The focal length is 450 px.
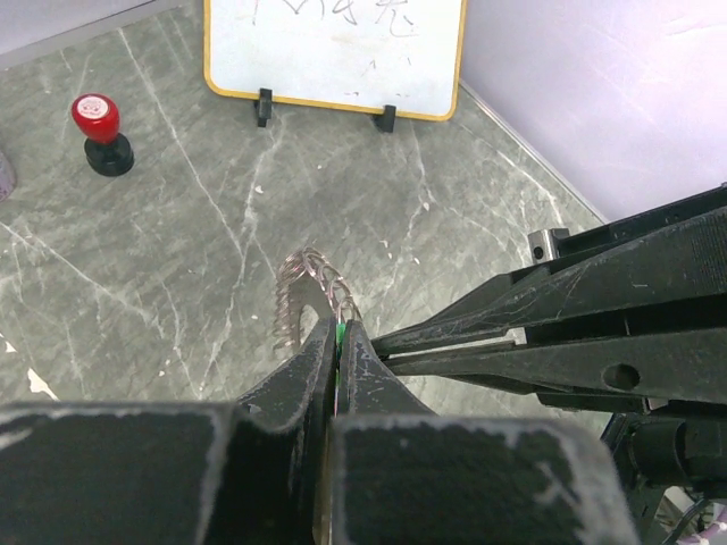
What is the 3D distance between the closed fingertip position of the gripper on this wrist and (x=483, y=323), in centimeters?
3.9

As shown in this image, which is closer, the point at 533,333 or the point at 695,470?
the point at 533,333

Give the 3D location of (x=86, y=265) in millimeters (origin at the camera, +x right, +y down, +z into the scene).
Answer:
(-247, -9, 395)

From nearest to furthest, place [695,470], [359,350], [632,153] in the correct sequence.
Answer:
[359,350]
[695,470]
[632,153]

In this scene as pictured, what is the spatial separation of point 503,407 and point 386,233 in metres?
0.224

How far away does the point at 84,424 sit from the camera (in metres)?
0.034

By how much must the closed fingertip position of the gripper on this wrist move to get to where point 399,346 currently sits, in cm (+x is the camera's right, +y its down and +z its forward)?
(1.2, 0.6, 0.7)

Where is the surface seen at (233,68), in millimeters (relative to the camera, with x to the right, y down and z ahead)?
(-138, -221, 472)

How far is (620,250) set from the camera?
0.430 feet

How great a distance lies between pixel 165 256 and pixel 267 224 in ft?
0.341

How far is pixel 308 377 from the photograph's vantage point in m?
0.092

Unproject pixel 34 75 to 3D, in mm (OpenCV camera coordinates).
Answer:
(-333, -203, 447)

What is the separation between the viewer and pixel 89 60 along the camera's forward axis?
18.58 inches

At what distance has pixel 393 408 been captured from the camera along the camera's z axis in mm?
77

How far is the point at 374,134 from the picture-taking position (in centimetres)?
55.0

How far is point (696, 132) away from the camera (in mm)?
523

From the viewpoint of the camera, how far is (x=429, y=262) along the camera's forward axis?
1.651 ft

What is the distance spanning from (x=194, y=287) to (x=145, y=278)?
1.71 inches

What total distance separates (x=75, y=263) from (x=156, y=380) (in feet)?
0.423

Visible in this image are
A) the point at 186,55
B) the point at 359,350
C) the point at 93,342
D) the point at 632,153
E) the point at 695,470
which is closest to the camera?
the point at 359,350

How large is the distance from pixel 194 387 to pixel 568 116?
582mm

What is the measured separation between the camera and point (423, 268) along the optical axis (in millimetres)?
497

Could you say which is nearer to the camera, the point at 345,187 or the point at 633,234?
the point at 633,234

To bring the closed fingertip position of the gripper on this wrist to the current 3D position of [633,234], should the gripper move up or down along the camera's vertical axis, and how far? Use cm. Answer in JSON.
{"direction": "up", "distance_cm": 3.3}

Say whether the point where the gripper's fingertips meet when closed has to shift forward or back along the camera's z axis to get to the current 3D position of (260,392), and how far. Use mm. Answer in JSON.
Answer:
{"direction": "back", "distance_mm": 64}

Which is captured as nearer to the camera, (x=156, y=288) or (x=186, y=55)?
(x=156, y=288)

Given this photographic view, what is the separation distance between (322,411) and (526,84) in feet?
2.174
